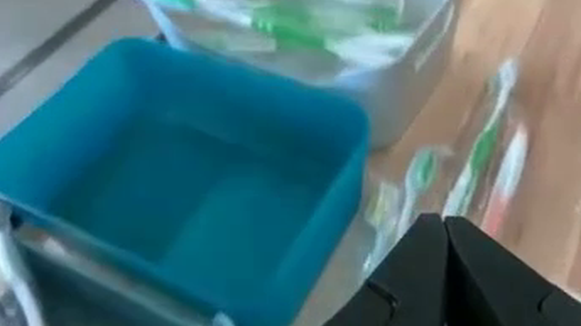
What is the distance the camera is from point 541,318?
0.06m

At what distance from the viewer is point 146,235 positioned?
0.35 meters

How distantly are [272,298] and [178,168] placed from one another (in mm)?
154

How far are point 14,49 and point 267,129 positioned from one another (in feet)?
6.16

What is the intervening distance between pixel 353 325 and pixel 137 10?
2.11 metres

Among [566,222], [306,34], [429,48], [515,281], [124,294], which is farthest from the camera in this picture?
[306,34]

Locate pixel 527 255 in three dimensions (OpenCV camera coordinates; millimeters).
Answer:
(136, 54, 297)

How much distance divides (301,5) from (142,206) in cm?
17.2

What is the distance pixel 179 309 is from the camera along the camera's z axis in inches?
10.43

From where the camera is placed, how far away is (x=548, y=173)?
12.88 inches

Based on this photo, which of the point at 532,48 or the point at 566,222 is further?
the point at 532,48

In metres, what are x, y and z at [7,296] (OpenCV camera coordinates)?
(-0.130, 0.062, 0.284)

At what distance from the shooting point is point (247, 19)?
36.7 centimetres

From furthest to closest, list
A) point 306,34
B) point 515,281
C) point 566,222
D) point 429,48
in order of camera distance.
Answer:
1. point 306,34
2. point 429,48
3. point 566,222
4. point 515,281

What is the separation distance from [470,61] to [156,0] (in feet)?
0.73

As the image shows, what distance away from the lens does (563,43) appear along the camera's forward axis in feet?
1.30

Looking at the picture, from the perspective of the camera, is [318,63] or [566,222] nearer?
[566,222]

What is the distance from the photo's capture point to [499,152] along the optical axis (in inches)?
13.26

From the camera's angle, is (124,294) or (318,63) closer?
(124,294)

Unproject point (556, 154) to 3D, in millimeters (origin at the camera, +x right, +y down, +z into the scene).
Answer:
(174, -5, 335)

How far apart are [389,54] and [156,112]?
6.66 inches

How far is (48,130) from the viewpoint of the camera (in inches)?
13.82

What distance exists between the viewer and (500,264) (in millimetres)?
77
